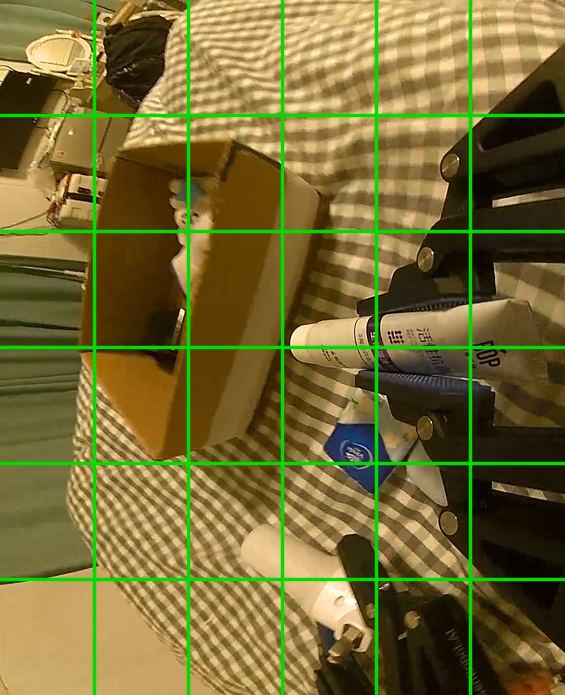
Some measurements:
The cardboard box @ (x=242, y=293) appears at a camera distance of 18.8 cm.
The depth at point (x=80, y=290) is 189.3 cm.
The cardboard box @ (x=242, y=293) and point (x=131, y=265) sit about 18.5 cm from each other.
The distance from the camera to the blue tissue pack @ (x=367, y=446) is 19.1 cm.
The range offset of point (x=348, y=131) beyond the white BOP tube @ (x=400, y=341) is 8.6 cm.
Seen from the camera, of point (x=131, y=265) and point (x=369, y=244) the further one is point (x=131, y=265).
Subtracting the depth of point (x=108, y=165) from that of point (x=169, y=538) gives -109.7 cm.
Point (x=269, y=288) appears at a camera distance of 20.5 cm.
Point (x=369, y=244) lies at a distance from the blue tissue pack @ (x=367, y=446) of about 13.3 cm.
